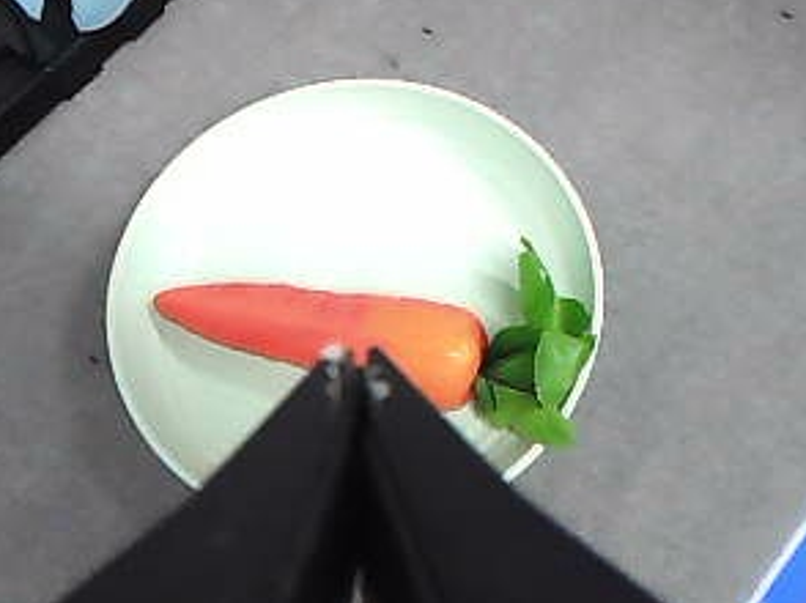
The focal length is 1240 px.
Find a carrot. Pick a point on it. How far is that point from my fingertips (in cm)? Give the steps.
Where the fingertips would meet: pixel (353, 390), depth ≈ 13.3 cm
Carrot: pixel (283, 322), depth ≈ 50.0 cm
Forward = object depth - fingertip depth = 50.0 - 13.3 = 36.7 cm
Right of the fingertips ≈ -2.8 cm
Down from the fingertips ≈ 4.7 cm
Straight-line distance = √(forward² + right² + down²) = √(36.7² + (-2.8)² + 4.7²) = 37.1 cm
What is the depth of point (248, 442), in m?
0.106
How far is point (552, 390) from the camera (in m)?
0.465
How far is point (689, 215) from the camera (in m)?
0.533
